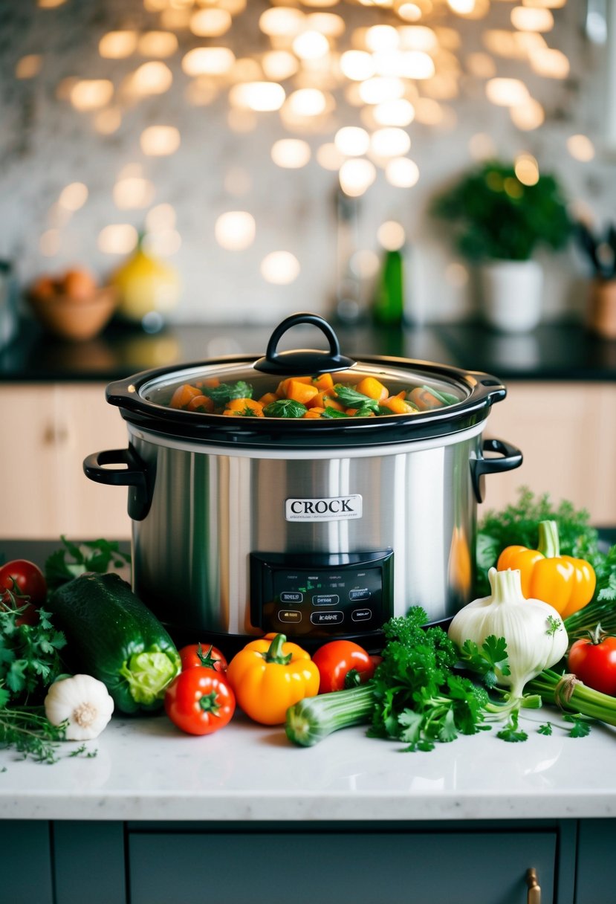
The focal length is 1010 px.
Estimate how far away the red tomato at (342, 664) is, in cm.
109.5
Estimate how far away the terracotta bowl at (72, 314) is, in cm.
299.0
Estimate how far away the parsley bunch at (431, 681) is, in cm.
103.4
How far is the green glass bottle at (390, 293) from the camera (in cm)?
320.1
